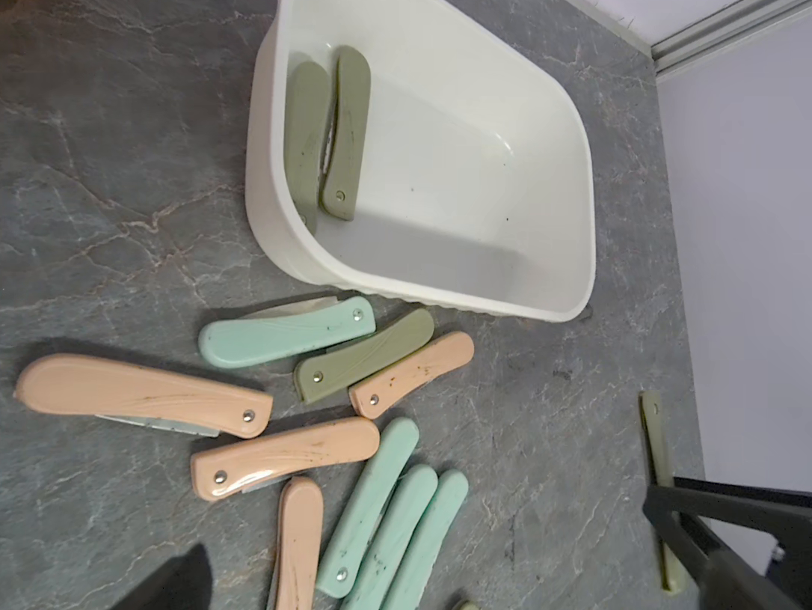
- measured fingertip distance to the white storage box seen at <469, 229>: 30.0 cm
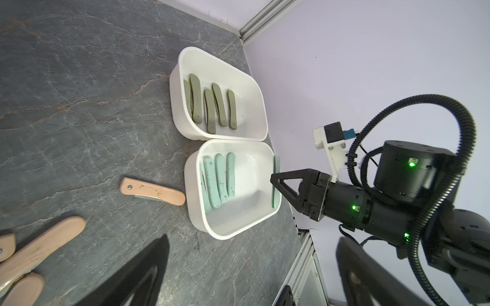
- measured fingertip distance to the black ribbed hose seen at <450, 183>: 20.0 cm
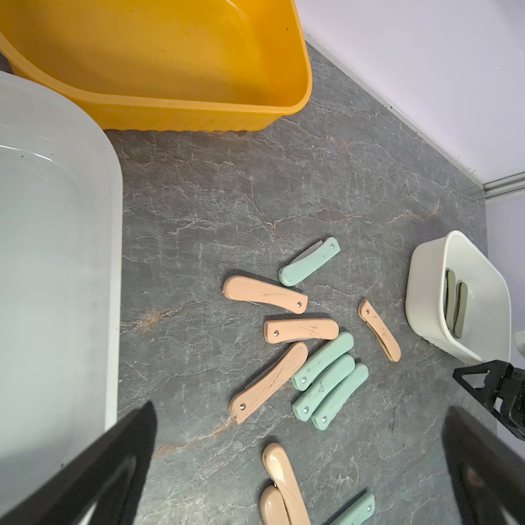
- measured fingertip distance to the yellow box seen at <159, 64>: 30.7 cm
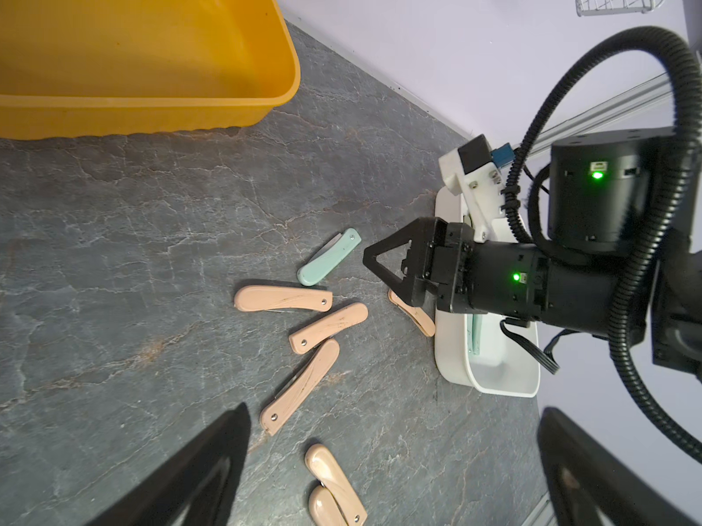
- measured fingertip distance to the black ribbed hose seen at <680, 66>: 17.2 cm
